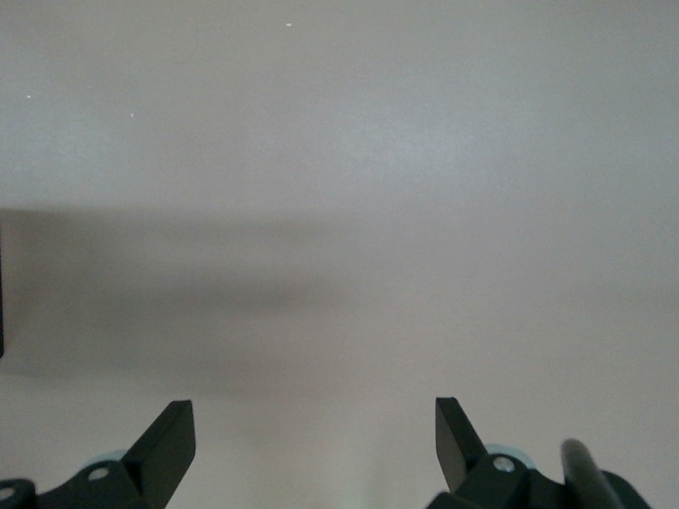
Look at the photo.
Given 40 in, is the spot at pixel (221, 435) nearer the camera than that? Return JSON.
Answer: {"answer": true}
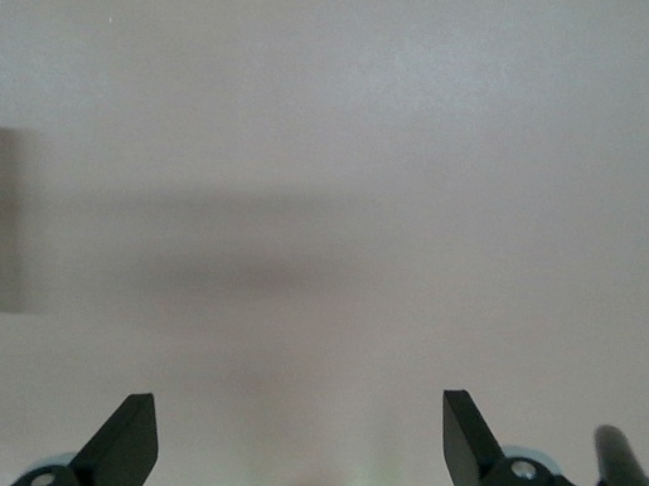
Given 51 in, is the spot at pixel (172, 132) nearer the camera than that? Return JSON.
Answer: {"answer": true}
